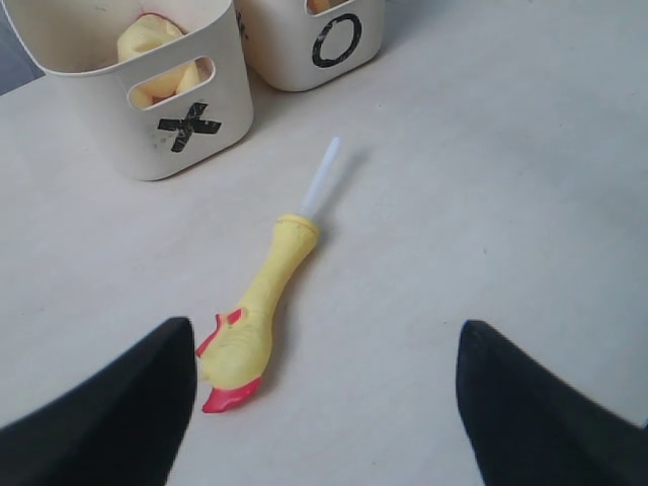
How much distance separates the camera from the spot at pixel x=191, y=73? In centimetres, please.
roughly 55.0 centimeters
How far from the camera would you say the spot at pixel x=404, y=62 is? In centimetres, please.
roughly 59.8 centimeters
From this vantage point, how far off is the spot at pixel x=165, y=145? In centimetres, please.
roughly 48.0 centimeters
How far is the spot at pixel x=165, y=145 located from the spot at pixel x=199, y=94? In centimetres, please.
roughly 6.0 centimeters
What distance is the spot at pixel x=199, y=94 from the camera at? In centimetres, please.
roughly 46.2 centimeters
